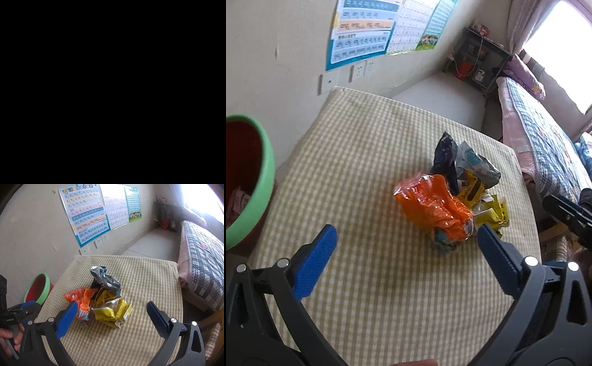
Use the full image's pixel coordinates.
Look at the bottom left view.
Q: distance between the spot at pixel column 141, row 255 and the spot at pixel column 81, row 301? (Unit: inches) Reply in plain English. -> The 3D distance between the spot at pixel column 141, row 255 and the spot at pixel column 81, row 301 comes to 41.4 inches.
Estimate depth: the spot at pixel column 75, row 338. (Unit: inches) Reply in plain English. -> Looking through the camera, the spot at pixel column 75, row 338 is about 7.8 inches away.
Give the depth of the spot at pixel column 95, row 305 relative to the camera. (Unit: inches) Reply in plain English. -> The spot at pixel column 95, row 305 is at a depth of 10.0 inches.
Does the spot at pixel column 150, row 227 or the spot at pixel column 148, row 278 sit farther from the camera? Reply in plain English. -> Of the spot at pixel column 150, row 227 and the spot at pixel column 148, row 278, the more remote from the camera is the spot at pixel column 150, row 227.
Which one is more in the foreground, the spot at pixel column 81, row 301 or the spot at pixel column 85, row 253? Reply in plain English. -> Of the two, the spot at pixel column 81, row 301 and the spot at pixel column 85, row 253, the one nearest the camera is the spot at pixel column 81, row 301.
For this image, determine the depth of the spot at pixel column 141, row 255. (Unit: inches) Reply in plain English. -> By my estimate, the spot at pixel column 141, row 255 is 42.9 inches from the camera.
Estimate the true distance between the spot at pixel column 150, row 227 and the spot at pixel column 85, row 253. (Unit: inches) Reply in plain English. -> The straight-line distance between the spot at pixel column 150, row 227 and the spot at pixel column 85, row 253 is 62.8 inches.
